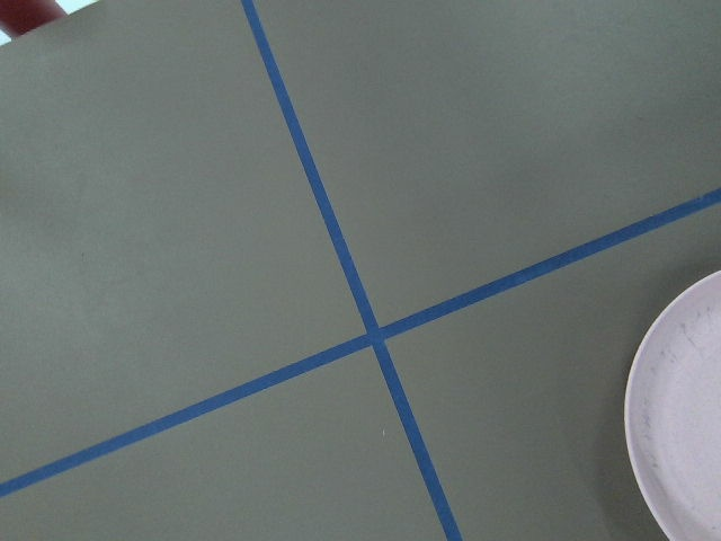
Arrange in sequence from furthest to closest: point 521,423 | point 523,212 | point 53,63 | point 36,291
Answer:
point 53,63 → point 36,291 → point 523,212 → point 521,423

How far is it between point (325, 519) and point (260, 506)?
0.050 m

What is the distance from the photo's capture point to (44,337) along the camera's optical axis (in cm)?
44.6

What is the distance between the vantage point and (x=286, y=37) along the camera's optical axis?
47.5 centimetres

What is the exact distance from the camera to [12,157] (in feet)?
1.597

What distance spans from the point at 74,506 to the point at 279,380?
19.1 cm

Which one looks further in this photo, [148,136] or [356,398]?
[148,136]

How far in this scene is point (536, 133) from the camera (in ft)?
1.407

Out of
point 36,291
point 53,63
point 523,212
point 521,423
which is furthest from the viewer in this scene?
point 53,63

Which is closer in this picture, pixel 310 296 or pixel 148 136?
pixel 310 296

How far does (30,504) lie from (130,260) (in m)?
0.210

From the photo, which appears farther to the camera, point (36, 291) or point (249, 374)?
point (36, 291)

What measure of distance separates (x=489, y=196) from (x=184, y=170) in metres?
0.264

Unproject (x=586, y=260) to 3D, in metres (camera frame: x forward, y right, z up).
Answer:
(0.404, 0.174, 0.010)

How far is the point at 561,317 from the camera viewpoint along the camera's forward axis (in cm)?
39.8

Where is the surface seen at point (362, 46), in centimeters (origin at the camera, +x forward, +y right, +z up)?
(46.4, 0.1, 20.1)

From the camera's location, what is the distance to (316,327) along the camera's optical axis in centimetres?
41.9

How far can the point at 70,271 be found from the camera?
456 millimetres

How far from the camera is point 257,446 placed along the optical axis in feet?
1.331

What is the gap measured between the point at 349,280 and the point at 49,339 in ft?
0.860

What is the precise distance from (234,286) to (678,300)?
332 mm

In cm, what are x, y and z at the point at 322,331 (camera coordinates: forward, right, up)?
(41.7, -3.0, -4.6)

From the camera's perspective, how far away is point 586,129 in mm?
424
